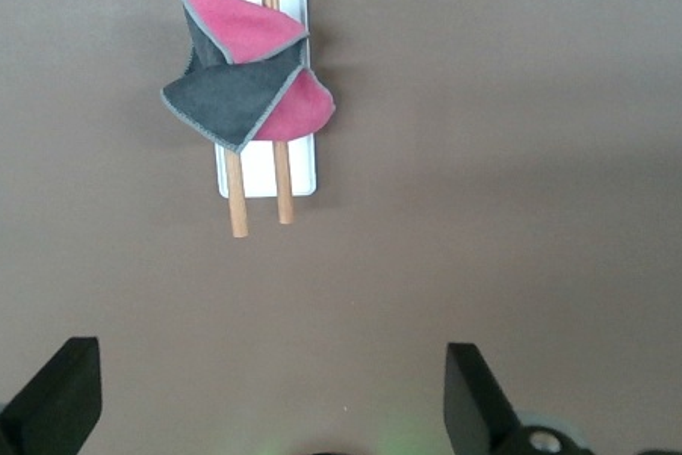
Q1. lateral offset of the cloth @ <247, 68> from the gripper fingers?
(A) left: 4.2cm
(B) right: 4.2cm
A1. (A)

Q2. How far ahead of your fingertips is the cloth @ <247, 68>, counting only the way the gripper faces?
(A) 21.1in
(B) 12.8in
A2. (B)

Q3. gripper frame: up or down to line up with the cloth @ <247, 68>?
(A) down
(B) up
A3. (B)

